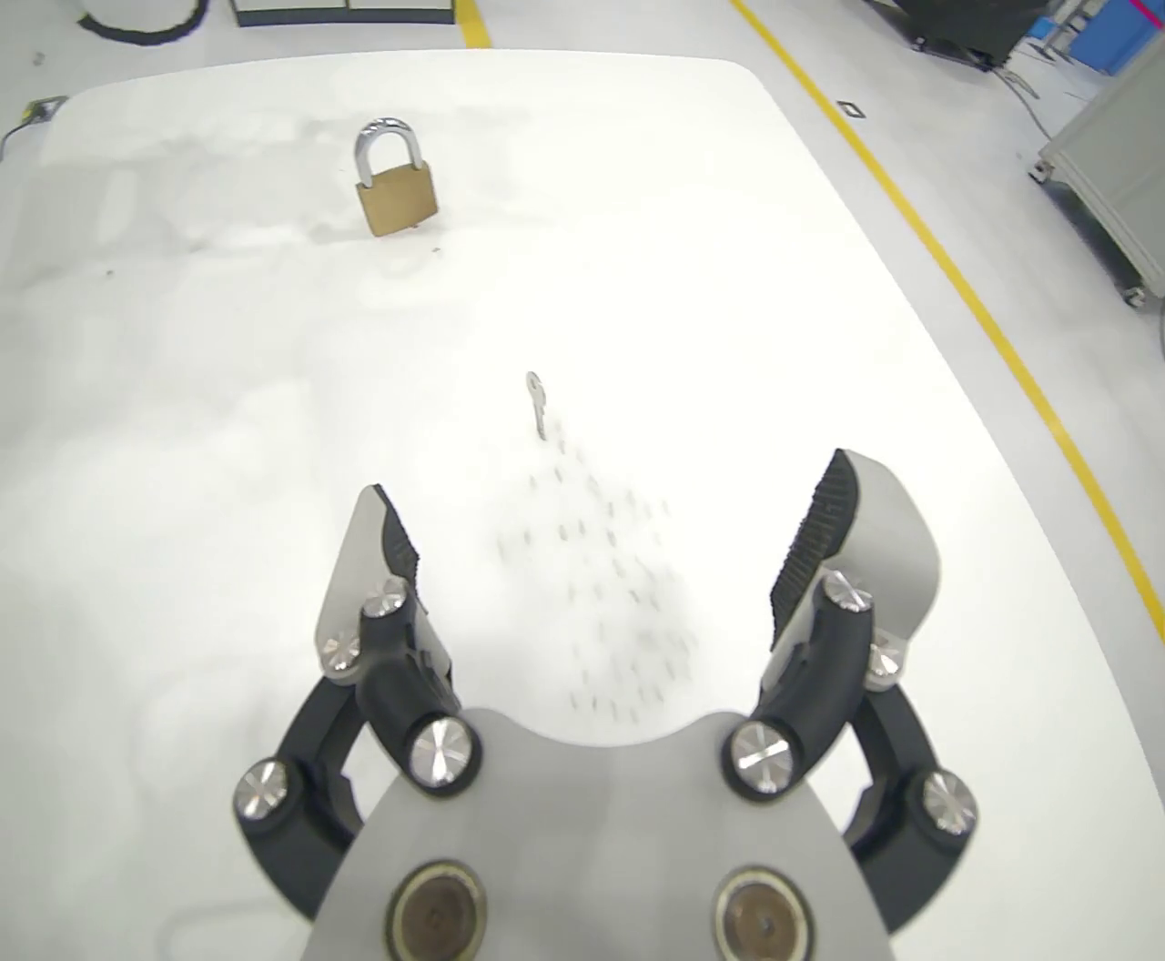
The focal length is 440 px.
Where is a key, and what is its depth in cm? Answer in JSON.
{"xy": [540, 405], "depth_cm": 24.1}
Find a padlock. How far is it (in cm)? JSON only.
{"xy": [398, 193], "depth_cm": 24.8}
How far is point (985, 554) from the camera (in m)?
0.26
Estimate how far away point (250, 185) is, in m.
0.27
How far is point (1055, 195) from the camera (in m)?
2.02
